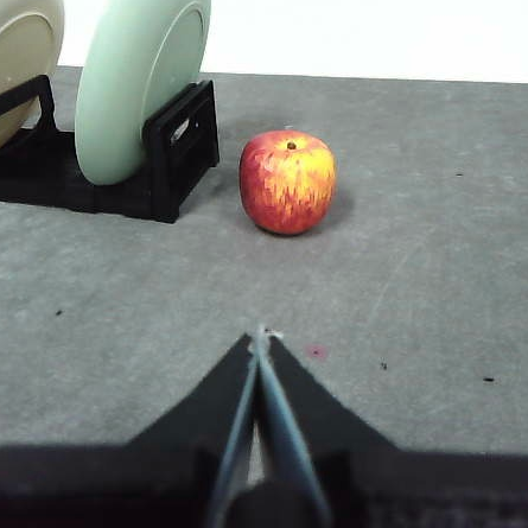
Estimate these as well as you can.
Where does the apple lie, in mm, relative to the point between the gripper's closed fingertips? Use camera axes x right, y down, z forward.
15, -73, 224

